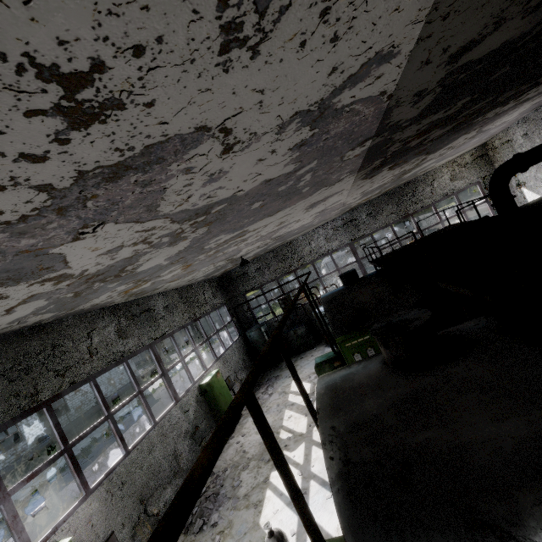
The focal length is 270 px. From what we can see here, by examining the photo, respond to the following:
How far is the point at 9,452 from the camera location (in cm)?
2311

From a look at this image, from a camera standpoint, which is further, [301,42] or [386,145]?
[386,145]

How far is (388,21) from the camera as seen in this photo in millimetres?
2230

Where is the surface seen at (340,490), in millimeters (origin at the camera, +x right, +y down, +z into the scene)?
(660, 2102, 2592)

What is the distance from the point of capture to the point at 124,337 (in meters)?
9.34

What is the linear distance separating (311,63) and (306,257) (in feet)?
51.9

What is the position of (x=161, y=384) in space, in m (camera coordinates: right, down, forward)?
(-11.57, 11.92, 28.58)

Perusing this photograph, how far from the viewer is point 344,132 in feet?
13.5

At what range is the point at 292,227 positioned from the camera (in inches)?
470

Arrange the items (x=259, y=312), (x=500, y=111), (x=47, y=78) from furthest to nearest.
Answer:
(x=259, y=312) → (x=500, y=111) → (x=47, y=78)

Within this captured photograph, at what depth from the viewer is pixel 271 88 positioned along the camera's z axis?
2.36m

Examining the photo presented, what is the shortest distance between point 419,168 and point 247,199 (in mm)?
11541

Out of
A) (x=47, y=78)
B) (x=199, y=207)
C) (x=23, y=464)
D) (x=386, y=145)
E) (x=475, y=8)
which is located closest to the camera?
(x=47, y=78)

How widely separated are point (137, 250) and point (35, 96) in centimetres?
366

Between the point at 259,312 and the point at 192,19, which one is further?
the point at 259,312

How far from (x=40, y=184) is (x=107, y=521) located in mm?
8217

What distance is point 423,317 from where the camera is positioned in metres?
3.28

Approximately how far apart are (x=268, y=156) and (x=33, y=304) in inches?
205

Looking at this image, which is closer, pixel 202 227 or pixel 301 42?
pixel 301 42

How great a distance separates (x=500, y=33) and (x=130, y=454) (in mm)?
11517

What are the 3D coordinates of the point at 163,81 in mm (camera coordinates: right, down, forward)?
(-707, -1250, 1789)

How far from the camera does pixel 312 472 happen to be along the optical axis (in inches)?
297

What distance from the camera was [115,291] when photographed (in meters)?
7.55
